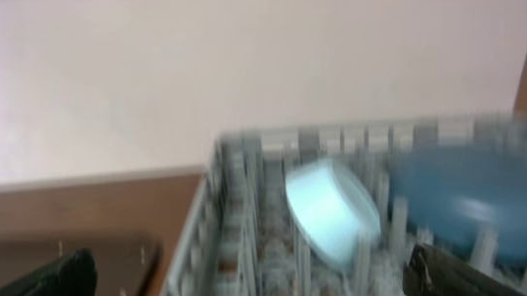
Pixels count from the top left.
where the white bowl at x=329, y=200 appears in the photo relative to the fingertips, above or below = above
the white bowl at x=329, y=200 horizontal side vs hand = right
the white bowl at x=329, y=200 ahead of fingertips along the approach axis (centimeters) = 19.0
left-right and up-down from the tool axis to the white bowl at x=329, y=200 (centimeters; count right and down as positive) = (8.0, 9.5)
